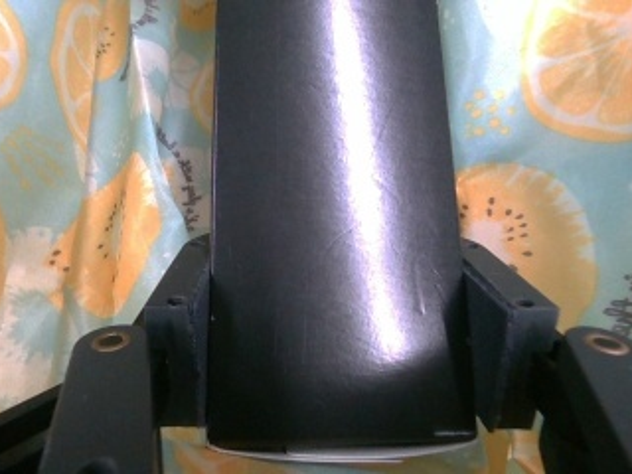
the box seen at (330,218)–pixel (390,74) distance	41 mm
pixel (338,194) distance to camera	94 mm
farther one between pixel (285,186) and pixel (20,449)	pixel (285,186)
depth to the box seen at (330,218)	93 mm
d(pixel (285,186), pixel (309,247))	15 mm
